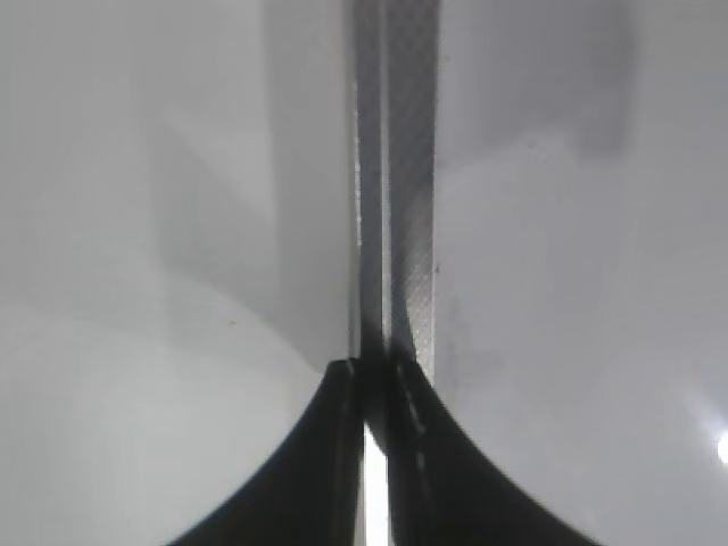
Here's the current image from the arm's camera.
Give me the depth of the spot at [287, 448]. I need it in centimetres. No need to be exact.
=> Around 8 centimetres
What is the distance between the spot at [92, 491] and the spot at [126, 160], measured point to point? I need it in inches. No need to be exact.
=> Around 3 inches
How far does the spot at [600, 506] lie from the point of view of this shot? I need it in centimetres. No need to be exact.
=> Around 15 centimetres
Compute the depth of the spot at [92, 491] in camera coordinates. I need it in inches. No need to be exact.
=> Around 6 inches
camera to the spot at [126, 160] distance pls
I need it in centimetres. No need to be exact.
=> Around 13 centimetres
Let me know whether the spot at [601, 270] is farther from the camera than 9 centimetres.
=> Yes
